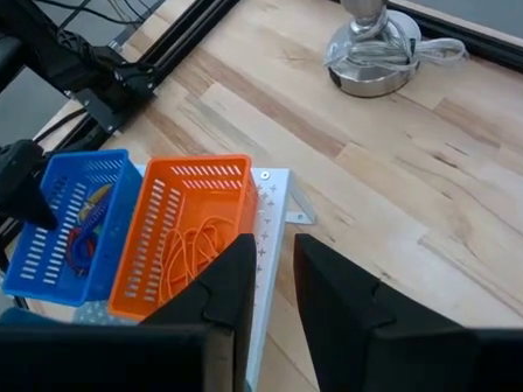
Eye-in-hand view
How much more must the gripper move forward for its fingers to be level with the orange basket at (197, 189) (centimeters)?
Approx. 28.0 centimeters.
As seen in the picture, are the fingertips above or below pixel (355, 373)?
In the picture, the fingertips are above pixel (355, 373).
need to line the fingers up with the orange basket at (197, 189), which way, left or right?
Going by the photo, left.
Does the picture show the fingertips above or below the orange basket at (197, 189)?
The fingertips appear below the orange basket at (197, 189) in the picture.
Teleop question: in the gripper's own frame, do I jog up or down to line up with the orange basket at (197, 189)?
Move the gripper down.
